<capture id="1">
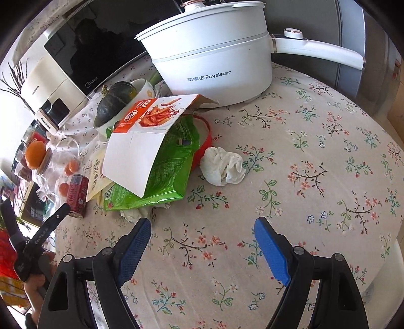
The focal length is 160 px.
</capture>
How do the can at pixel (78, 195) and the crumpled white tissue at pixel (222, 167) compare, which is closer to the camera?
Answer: the crumpled white tissue
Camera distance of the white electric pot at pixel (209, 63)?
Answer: roughly 17 cm
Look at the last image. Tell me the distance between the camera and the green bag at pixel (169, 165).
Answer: roughly 16 cm
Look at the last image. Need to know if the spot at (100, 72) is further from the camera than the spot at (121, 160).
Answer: yes
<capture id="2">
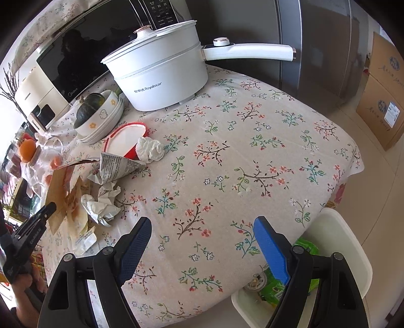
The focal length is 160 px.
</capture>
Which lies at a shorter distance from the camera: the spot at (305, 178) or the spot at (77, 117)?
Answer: the spot at (305, 178)
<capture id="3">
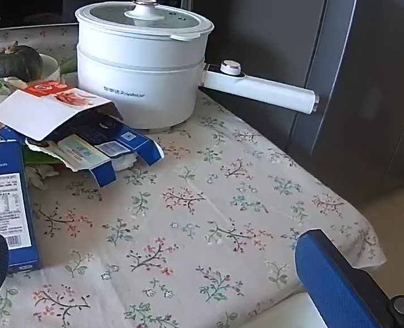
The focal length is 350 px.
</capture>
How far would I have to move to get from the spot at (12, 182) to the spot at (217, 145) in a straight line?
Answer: roughly 33 cm
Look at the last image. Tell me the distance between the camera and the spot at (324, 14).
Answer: roughly 57 cm
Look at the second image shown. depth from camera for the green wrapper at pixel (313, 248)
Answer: roughly 26 cm
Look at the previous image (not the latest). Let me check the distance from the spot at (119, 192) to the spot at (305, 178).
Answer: roughly 29 cm
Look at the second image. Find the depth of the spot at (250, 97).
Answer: roughly 28 cm
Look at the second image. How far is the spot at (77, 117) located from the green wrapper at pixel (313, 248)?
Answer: roughly 67 cm
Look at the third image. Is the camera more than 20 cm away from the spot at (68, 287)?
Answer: yes
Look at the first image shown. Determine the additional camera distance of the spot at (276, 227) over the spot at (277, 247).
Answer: roughly 7 cm
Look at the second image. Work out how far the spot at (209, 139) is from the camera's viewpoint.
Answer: roughly 25 cm
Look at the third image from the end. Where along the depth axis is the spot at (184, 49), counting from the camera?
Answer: roughly 15 cm
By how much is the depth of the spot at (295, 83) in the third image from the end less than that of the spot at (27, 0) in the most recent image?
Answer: 31 cm
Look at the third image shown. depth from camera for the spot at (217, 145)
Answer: roughly 57 cm
